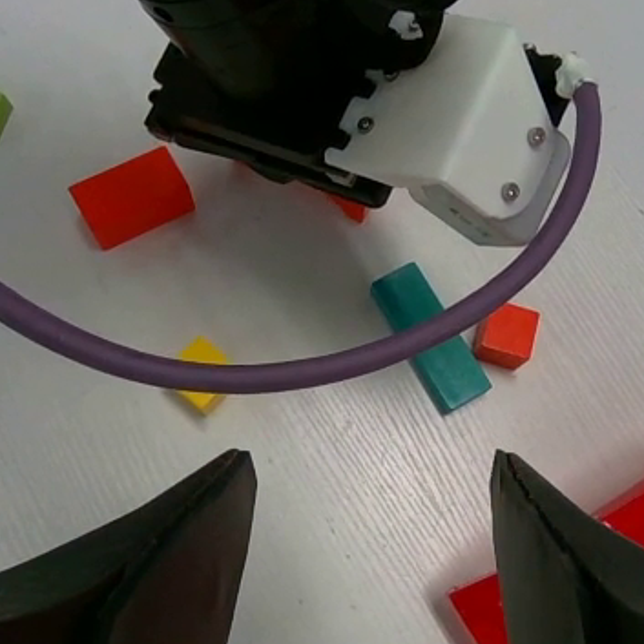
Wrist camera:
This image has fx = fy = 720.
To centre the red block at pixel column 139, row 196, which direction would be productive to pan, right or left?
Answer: left
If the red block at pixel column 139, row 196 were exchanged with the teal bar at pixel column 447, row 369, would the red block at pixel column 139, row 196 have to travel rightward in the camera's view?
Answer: yes
